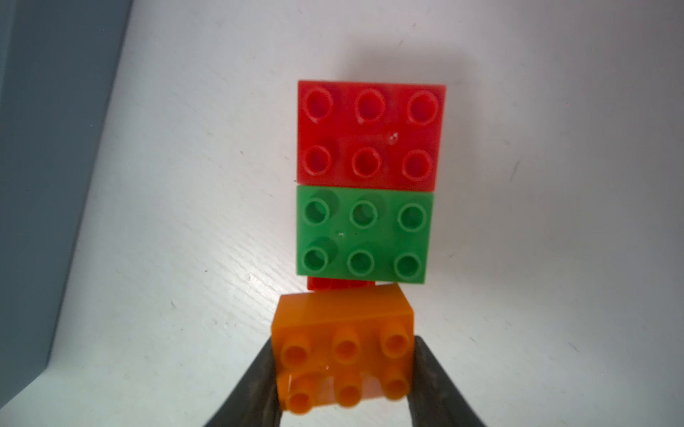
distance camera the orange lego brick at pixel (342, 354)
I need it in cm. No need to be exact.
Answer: about 7 cm
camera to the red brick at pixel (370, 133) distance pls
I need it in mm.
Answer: about 77 mm
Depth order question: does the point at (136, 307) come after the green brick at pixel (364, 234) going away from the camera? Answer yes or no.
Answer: yes
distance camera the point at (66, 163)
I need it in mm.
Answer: about 121 mm
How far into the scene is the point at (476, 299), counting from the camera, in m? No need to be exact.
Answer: about 0.12 m
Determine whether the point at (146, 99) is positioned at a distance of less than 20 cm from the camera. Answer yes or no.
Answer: yes
